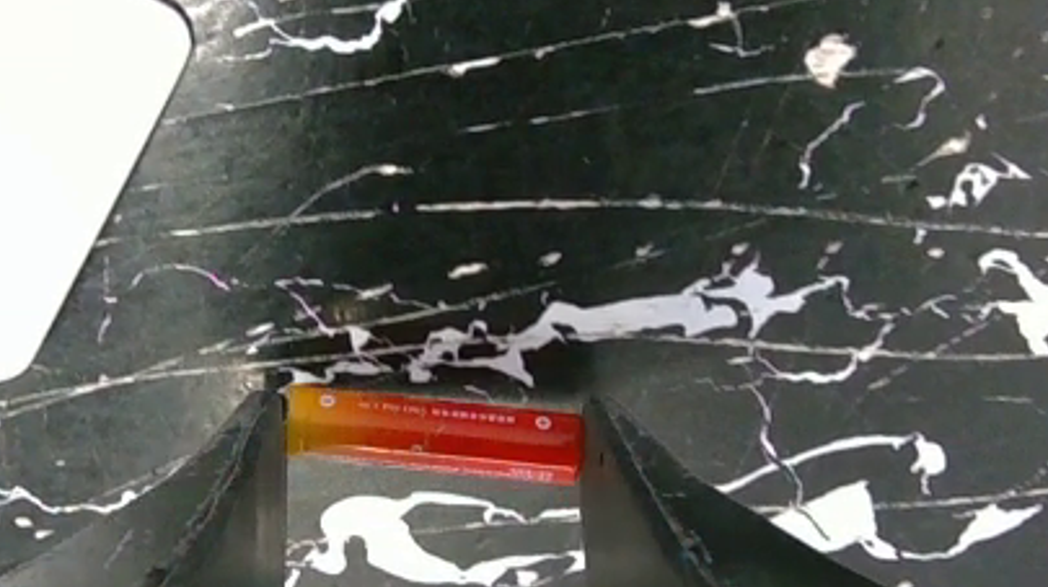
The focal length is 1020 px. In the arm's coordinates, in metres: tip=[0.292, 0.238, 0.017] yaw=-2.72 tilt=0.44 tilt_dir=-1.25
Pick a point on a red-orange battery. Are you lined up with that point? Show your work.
Red-orange battery: at (448, 435)
Where the gripper would land: (443, 422)
Error right in the image: about 0.001 m
Error up in the image: about 0.001 m
Image right, in the arm's axes = (cos(yaw), sin(yaw)) = (cos(-2.72), sin(-2.72)) = (-0.912, -0.409)
Image up, in the arm's axes = (-sin(yaw), cos(yaw)) = (0.409, -0.912)
Move = error right * image right + error up * image up = 0.001 * (-0.912, -0.409) + 0.001 * (0.409, -0.912) = (-0.001, -0.001) m
New position = tip + move = (0.292, 0.238) + (-0.001, -0.001) = (0.291, 0.237) m
Distance to move = sqrt((-0.001)^2 + (-0.001)^2) = 0.001 m
Lined up (within 0.02 m)? 0.001 < 0.02, so yes
